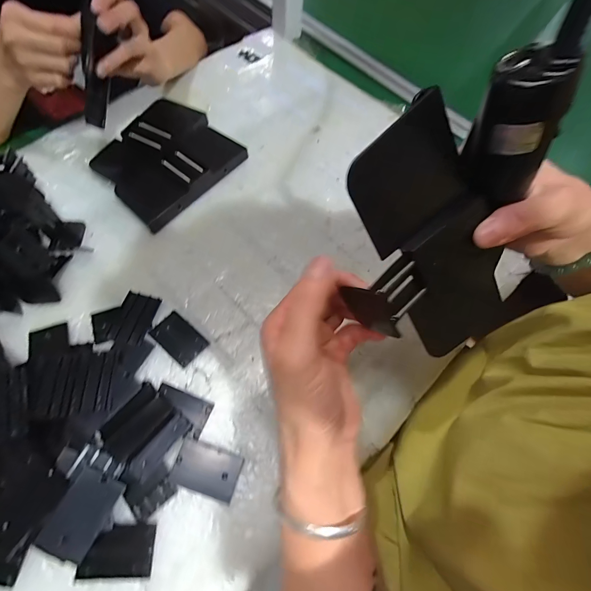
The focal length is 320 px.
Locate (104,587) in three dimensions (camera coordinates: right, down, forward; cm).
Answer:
(-14.3, 21.8, 24.2)

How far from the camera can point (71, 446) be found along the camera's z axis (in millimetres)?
267

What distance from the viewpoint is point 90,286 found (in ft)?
1.128

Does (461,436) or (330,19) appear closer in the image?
(461,436)

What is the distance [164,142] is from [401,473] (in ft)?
1.516

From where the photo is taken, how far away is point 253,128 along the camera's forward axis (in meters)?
0.473

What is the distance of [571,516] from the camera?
149mm

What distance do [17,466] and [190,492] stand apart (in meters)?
0.136

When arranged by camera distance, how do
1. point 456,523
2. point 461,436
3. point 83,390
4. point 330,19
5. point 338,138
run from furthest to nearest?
point 330,19 > point 338,138 > point 83,390 > point 461,436 > point 456,523

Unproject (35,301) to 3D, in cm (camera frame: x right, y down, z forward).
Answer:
(-26.7, 0.6, 33.1)

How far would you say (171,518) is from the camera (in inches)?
10.30

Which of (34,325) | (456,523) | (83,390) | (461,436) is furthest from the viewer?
(34,325)

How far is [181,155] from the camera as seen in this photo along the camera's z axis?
0.403m

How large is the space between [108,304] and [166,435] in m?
0.148

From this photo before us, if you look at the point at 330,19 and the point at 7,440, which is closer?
the point at 7,440

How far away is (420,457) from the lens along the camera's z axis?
1.014 feet

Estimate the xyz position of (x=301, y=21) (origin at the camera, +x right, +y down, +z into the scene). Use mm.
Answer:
(11, -513, 604)

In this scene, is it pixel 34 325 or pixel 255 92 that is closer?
pixel 34 325

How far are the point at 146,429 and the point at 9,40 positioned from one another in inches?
15.44

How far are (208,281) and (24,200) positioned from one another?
0.205 metres

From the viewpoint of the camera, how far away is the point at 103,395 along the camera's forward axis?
28.5cm

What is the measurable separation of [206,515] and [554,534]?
234mm

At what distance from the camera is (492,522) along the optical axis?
0.175 metres
